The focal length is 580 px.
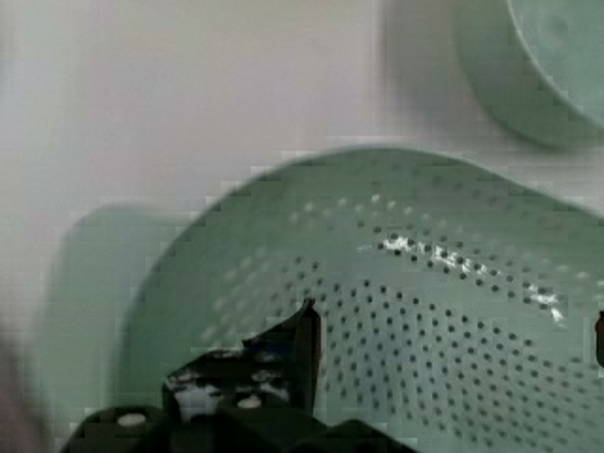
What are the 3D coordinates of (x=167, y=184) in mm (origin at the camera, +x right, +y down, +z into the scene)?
(-62, -20, 273)

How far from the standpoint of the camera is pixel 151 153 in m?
0.274

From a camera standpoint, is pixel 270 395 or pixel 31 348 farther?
pixel 31 348

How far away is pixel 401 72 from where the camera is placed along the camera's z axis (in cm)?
27.7

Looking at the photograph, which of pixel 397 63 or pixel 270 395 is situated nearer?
pixel 270 395

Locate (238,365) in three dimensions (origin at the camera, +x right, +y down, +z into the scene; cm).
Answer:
(-1.2, 2.8, 11.8)

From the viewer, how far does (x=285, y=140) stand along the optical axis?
269 mm

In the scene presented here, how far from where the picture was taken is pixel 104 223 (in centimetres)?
27.4

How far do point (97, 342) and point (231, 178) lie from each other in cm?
9.6

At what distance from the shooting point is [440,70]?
28.2 cm

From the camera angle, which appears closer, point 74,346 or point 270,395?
point 270,395

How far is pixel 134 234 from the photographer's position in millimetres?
274

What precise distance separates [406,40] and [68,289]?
0.642 ft

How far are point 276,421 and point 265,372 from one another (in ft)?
0.060

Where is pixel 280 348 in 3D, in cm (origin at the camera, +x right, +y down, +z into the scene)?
(-0.5, 2.6, 12.7)

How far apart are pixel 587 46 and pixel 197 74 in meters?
0.199

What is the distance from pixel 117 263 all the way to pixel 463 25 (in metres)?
0.196

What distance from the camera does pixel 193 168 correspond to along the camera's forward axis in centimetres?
27.2

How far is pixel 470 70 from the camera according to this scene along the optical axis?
280 mm

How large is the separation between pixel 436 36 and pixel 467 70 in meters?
0.022

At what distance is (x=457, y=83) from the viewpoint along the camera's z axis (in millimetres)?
285
